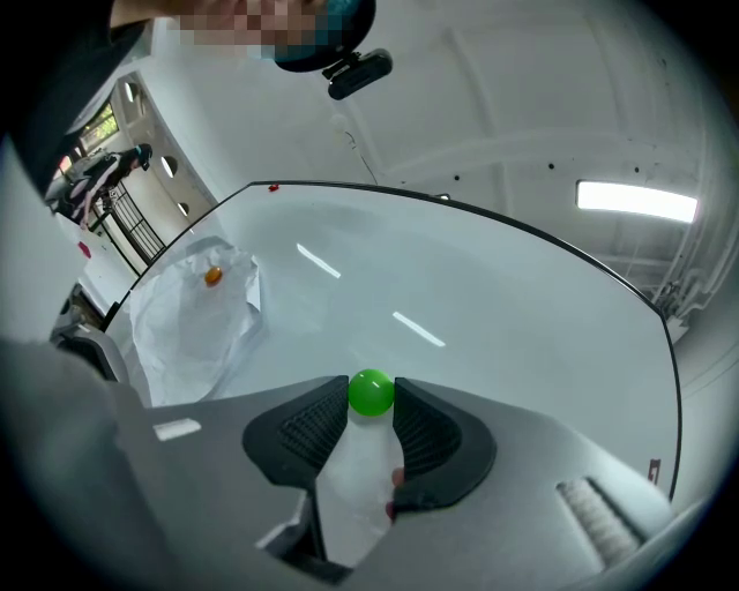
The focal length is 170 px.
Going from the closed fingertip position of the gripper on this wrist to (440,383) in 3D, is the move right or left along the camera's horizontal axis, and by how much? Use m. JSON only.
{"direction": "right", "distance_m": 0.058}

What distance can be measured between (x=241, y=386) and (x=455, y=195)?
2.61 m

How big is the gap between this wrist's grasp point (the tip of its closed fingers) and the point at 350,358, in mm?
28

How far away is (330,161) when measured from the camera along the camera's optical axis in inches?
66.35

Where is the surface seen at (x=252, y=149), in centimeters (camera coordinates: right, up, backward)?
(-154.2, 185.7, -162.0)

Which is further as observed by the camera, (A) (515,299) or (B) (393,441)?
(A) (515,299)

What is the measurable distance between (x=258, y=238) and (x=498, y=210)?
2569mm

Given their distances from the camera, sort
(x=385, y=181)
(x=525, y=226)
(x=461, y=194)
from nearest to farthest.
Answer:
(x=525, y=226) < (x=461, y=194) < (x=385, y=181)

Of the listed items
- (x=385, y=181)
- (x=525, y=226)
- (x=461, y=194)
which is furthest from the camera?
(x=385, y=181)

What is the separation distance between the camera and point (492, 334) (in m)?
0.13

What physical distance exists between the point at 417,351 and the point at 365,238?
155 mm

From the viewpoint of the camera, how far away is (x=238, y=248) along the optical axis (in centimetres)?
24.0

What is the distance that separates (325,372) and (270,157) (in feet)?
8.81

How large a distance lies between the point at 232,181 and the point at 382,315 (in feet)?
10.16

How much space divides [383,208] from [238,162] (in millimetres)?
2845

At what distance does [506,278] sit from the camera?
0.547 feet

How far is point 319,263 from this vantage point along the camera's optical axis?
20.0cm

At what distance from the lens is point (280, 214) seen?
0.30m

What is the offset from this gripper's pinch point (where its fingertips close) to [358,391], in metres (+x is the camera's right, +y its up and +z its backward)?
(-0.001, -0.012, 0.003)

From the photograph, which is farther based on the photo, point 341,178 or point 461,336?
point 341,178

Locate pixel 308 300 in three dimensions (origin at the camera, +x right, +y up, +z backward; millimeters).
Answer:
(-62, -9, -169)

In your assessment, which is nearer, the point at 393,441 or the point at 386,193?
the point at 393,441

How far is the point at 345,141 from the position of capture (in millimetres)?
1470

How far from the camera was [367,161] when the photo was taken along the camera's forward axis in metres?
1.73

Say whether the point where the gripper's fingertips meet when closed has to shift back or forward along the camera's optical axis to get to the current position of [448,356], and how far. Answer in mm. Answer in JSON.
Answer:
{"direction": "forward", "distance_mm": 20}

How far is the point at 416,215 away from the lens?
9.77 inches

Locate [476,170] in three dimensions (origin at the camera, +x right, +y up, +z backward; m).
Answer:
(1.234, 1.430, -1.612)
